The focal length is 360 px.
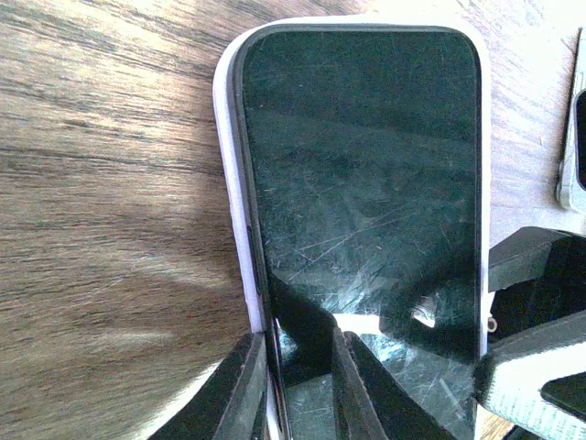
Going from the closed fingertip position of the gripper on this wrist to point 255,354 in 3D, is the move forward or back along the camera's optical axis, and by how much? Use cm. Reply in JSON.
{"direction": "back", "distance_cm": 1.7}

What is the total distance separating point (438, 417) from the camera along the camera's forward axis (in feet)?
0.379

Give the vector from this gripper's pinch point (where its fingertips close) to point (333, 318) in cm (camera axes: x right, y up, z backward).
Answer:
(0.9, 0.9, -0.1)

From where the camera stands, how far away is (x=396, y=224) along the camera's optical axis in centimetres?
9.8

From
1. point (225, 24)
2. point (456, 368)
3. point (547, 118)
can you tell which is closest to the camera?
point (225, 24)

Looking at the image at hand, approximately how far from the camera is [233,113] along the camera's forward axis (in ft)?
0.265

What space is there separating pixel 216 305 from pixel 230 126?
0.047 m

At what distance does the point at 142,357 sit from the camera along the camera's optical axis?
3.33 inches

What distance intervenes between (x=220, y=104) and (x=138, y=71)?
0.018 metres

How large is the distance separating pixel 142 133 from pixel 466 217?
0.296ft

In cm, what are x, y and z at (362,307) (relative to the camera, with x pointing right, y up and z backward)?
(1.8, -2.3, -9.9)

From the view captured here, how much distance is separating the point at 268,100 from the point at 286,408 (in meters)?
0.079

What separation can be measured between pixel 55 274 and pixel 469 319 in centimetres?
11.4

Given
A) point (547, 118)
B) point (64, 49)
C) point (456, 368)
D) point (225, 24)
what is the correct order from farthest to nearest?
point (547, 118) > point (456, 368) > point (225, 24) > point (64, 49)

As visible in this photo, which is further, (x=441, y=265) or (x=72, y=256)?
(x=441, y=265)

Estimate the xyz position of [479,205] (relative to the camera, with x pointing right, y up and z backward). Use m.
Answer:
(0.054, 0.005, -0.106)

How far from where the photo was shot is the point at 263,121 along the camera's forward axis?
0.082 meters

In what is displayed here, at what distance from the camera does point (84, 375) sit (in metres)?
0.077

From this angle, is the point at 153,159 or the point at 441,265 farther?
the point at 441,265

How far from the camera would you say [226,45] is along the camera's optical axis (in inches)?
3.55

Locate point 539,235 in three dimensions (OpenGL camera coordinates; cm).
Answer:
(10.0, -0.5, -14.6)

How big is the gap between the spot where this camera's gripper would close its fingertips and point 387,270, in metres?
0.033

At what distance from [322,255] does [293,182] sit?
0.020 meters

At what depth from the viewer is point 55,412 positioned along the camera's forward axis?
0.074 metres

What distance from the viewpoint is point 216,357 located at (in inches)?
3.86

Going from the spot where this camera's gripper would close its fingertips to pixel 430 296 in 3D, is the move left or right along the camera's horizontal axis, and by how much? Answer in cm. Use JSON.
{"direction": "right", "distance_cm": 3.9}

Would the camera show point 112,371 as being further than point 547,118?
No
